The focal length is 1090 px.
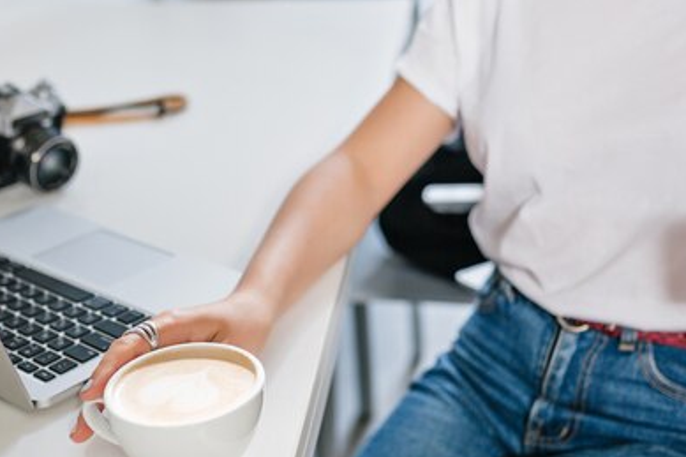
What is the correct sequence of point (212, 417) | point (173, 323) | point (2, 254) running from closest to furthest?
1. point (212, 417)
2. point (173, 323)
3. point (2, 254)

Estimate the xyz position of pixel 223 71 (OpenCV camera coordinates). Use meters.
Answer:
(-0.16, -0.21, 1.44)

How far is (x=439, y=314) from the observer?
2.35 metres

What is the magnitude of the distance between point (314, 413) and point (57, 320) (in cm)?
20

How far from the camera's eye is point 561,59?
3.07ft

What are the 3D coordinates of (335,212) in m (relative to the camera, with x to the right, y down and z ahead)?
(-0.01, -0.01, 0.92)

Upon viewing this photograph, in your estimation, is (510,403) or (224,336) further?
(510,403)

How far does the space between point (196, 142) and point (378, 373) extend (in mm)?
1057

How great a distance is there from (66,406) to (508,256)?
0.43 meters

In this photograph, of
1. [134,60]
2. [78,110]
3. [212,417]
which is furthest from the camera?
[134,60]

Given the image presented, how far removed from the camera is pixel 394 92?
100cm

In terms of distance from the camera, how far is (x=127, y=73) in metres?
1.46

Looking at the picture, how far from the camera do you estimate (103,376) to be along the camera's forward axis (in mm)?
645

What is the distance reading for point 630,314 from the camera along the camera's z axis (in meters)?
0.91

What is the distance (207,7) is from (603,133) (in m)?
1.08

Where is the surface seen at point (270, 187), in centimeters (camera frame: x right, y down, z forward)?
(-7, -4, 104)

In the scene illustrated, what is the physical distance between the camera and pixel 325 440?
159 centimetres

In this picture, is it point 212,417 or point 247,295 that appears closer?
point 212,417

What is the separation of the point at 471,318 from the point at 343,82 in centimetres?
43

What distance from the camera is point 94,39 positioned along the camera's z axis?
1.65m

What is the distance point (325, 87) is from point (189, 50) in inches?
12.2

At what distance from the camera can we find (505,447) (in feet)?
3.14

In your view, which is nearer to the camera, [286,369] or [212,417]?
[212,417]
